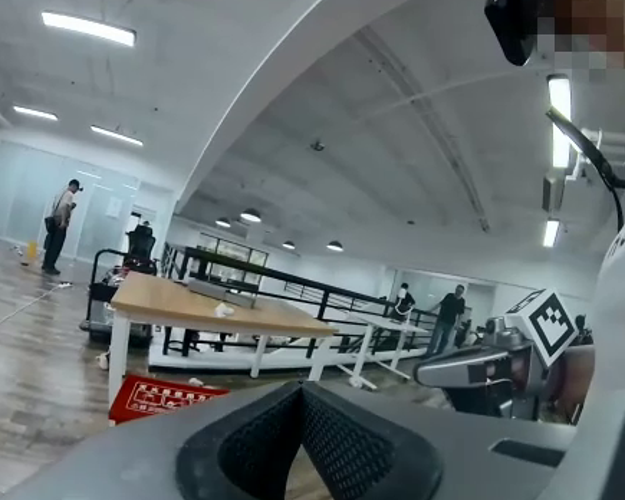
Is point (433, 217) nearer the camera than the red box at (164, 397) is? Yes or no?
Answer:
No
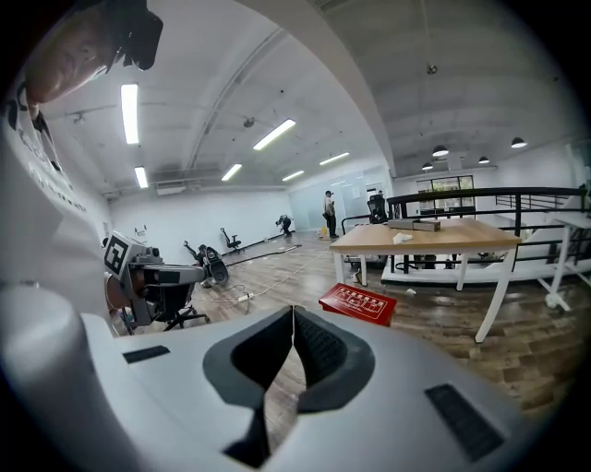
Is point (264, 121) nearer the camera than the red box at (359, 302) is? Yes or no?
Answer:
No
